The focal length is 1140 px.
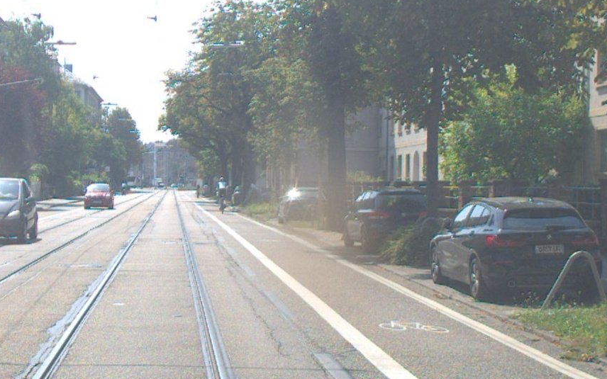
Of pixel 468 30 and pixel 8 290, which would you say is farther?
pixel 468 30

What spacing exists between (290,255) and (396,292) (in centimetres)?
777

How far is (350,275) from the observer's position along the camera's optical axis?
20.6 meters

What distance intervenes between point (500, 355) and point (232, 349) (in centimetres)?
269

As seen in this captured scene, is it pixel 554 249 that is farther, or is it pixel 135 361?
pixel 554 249

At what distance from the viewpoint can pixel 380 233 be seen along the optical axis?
2719 cm

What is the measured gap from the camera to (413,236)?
79.5 feet

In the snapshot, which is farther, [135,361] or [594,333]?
[594,333]

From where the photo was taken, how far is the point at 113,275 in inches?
747

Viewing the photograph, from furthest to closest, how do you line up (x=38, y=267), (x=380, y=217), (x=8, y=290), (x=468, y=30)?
1. (x=380, y=217)
2. (x=468, y=30)
3. (x=38, y=267)
4. (x=8, y=290)

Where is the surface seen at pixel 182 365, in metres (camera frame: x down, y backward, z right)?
(1.44, -9.71, -1.03)

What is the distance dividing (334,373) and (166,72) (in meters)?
69.1

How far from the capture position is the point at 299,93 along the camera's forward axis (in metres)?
40.8

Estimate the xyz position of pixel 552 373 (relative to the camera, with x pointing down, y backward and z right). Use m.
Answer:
(1.58, -10.61, 2.23)

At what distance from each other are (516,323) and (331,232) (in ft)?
67.9

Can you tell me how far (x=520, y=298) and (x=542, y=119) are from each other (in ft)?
86.6

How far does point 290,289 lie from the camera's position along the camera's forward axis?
16.9m

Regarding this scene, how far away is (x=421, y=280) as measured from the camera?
65.9ft

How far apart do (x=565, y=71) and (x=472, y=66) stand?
297 centimetres

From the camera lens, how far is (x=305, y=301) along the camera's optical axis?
1538cm

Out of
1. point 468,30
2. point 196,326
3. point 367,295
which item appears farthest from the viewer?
point 468,30

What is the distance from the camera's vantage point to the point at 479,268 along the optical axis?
17362 mm

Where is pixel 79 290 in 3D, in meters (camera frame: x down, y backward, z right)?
(1.38, -16.06, -3.17)
